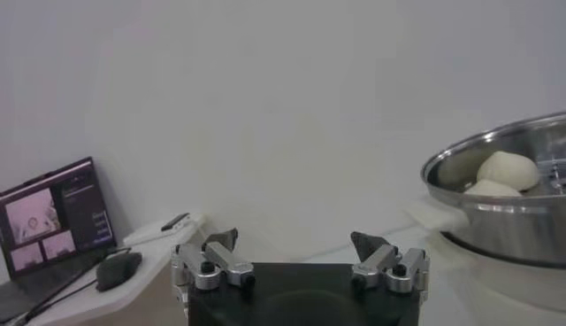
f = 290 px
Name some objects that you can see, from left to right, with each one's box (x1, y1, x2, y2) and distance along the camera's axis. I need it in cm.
- black laptop: [0, 158, 116, 323], 79.2 cm
- black computer mouse: [96, 252, 142, 291], 50.8 cm
- stainless steel steamer pot: [421, 113, 566, 268], 27.5 cm
- white steamed bun: [464, 180, 522, 197], 37.5 cm
- white steamed bun: [477, 151, 539, 190], 41.8 cm

